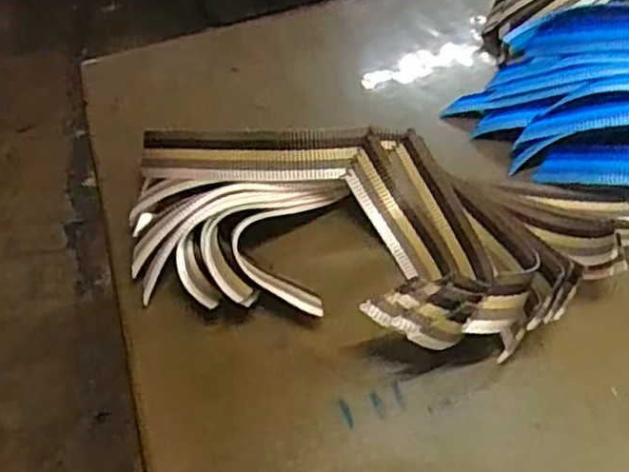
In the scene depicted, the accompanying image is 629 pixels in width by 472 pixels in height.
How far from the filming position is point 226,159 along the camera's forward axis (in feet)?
1.45

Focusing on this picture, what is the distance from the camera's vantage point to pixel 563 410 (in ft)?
1.15

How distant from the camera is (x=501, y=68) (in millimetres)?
546

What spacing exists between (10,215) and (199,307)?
52.51 inches

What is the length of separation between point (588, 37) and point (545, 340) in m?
0.25

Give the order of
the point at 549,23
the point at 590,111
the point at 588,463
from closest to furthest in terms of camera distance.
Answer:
the point at 588,463, the point at 590,111, the point at 549,23

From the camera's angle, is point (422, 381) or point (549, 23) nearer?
point (422, 381)

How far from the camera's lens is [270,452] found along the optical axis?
13.91 inches

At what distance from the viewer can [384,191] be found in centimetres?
42.9

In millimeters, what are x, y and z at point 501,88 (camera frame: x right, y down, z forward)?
(143, -114, 517)

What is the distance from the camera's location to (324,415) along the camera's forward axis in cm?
36.2

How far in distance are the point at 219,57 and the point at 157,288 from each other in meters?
0.33

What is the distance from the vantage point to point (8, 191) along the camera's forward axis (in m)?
1.69

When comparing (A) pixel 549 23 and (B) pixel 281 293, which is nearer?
(B) pixel 281 293

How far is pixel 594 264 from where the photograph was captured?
0.36 meters

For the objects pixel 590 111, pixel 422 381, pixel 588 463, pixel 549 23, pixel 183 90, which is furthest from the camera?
pixel 183 90

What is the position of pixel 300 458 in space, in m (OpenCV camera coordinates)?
(-0.007, 0.113, 0.348)

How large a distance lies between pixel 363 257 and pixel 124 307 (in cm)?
15.3

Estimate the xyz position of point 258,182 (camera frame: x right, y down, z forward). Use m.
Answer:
(-0.035, -0.034, 0.435)

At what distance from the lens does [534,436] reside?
0.34 metres

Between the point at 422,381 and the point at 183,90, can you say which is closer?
the point at 422,381

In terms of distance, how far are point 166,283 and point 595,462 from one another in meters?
0.26

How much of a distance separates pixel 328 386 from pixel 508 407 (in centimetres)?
9.7
